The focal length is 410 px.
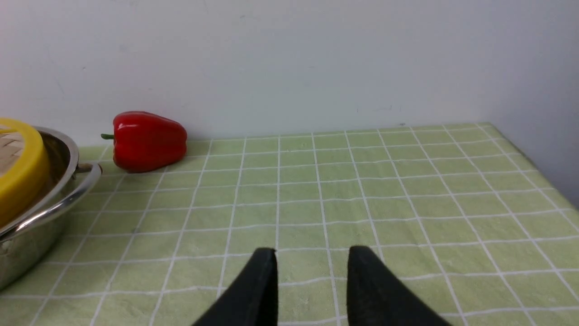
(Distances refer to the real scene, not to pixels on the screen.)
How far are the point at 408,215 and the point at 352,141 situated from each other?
0.589 ft

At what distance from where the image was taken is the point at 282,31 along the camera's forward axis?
52.2 centimetres

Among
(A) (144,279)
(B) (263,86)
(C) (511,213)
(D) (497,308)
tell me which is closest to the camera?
(D) (497,308)

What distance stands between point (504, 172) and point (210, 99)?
38.9 centimetres

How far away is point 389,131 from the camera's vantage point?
597 millimetres

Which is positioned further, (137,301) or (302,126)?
(302,126)

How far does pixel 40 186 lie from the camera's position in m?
0.37

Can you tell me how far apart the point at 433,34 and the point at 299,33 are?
17.4 centimetres

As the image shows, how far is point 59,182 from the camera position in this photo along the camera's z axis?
37.1 cm

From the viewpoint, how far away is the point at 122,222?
1.438ft

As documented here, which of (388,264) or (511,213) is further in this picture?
(511,213)

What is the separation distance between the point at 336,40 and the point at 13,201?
0.40m

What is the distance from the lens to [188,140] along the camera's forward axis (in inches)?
23.80

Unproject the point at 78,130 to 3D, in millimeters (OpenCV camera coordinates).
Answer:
(-314, -57, 591)

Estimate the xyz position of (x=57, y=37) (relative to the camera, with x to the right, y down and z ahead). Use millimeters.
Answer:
(-300, -165, 514)

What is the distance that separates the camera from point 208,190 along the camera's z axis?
1.590ft

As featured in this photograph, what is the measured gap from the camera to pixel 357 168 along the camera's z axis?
51.1 cm

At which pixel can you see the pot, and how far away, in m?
(45, 213), 0.324 m
